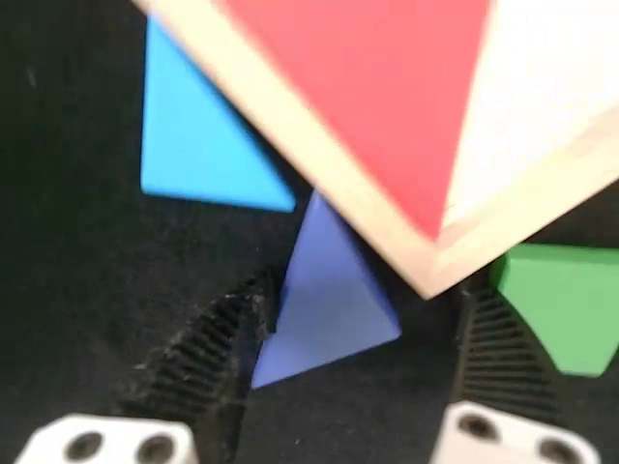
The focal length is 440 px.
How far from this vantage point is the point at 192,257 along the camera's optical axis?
0.400 feet

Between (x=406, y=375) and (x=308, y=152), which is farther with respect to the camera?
(x=406, y=375)

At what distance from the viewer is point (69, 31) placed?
0.095m

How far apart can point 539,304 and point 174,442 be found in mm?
93

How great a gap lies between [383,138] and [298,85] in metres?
0.022

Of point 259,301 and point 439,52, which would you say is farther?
point 259,301

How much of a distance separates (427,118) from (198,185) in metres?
0.054

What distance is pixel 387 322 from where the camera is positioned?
0.119 metres

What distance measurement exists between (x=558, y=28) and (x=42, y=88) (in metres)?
0.114

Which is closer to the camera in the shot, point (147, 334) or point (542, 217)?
point (542, 217)

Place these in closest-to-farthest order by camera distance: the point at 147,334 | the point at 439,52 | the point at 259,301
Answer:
the point at 439,52 < the point at 259,301 < the point at 147,334

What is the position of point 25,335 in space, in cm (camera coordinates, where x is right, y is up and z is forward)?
(-8.8, -3.5, 13.9)

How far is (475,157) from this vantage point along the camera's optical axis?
10.3 cm

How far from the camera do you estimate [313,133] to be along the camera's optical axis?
9.8cm

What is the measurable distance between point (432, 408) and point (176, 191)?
0.108 metres

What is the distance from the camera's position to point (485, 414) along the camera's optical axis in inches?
3.02

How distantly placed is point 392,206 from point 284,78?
3.8 centimetres

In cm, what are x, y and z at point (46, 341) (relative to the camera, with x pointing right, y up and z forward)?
(-8.2, -3.7, 14.0)

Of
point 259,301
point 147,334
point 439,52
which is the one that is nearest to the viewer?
point 439,52

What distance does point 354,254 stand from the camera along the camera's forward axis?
0.111 metres

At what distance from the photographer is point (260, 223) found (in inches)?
4.56

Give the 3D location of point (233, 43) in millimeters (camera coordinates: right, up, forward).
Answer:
(-14, 37, 90)

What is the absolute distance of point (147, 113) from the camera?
96 mm
